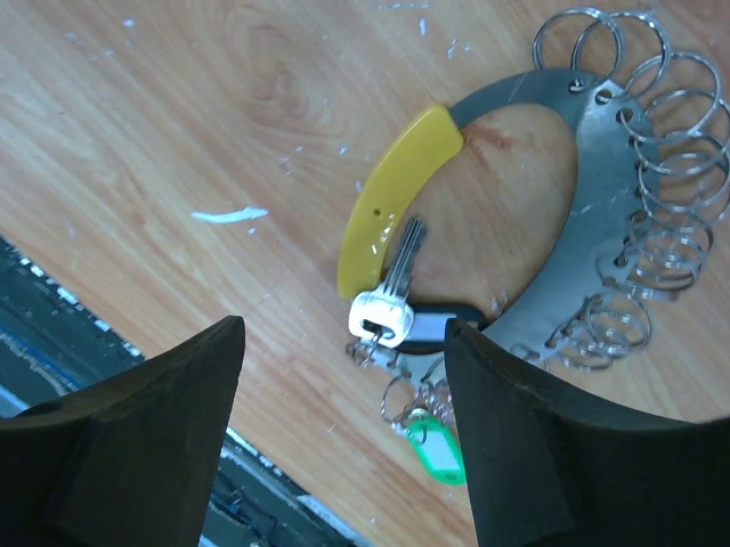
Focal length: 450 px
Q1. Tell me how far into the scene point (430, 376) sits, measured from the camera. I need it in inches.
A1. roughly 7.5 inches

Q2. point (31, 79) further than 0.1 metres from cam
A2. yes

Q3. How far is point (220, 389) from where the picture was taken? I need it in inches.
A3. roughly 4.9 inches

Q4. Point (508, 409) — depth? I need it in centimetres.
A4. roughly 8.7 centimetres

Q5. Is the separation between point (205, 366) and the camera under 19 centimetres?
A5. yes

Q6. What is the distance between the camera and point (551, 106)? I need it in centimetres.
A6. roughly 12.9 centimetres

